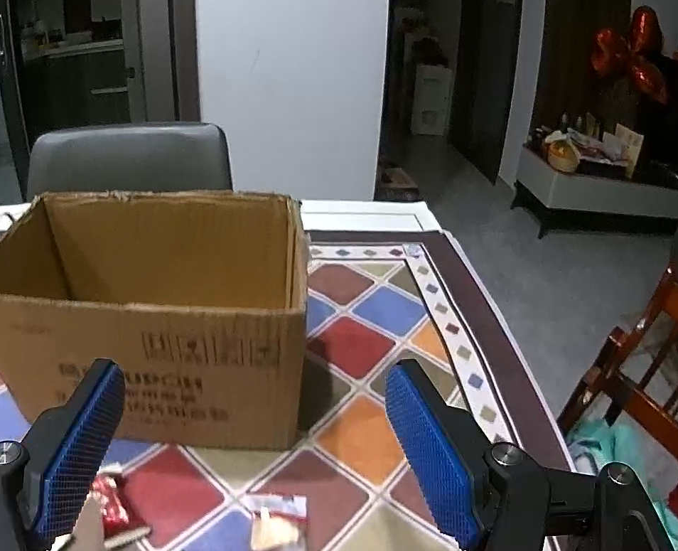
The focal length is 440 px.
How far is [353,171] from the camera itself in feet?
4.905

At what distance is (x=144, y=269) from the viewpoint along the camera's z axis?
37.7 centimetres

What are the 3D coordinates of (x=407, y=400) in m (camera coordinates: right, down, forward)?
(0.018, 0.031, 0.108)

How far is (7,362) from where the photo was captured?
245 mm

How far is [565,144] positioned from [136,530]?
2340mm

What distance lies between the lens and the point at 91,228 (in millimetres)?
345

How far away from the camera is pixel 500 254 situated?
206.0cm

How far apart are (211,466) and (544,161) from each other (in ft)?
7.471

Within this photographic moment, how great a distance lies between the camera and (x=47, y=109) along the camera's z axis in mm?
2798

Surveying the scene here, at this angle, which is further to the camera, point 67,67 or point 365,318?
point 67,67

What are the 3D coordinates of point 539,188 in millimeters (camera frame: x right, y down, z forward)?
(1104, -444, 2178)

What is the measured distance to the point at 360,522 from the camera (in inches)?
11.21

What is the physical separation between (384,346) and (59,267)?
0.333 metres

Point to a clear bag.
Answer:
(276, 529)

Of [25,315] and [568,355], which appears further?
[568,355]

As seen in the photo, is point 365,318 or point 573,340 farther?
point 573,340

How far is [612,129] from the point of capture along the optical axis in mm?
2205

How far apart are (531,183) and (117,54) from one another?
3016mm
